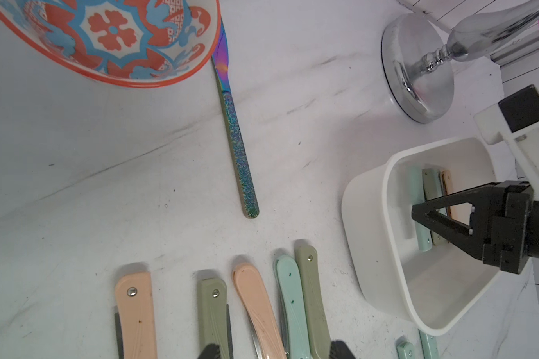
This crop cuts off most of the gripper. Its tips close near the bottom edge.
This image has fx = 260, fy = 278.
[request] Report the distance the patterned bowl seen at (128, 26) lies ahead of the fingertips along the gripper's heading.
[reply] 16.0cm.
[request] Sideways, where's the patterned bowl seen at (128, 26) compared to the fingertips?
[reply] 9.8cm to the left.
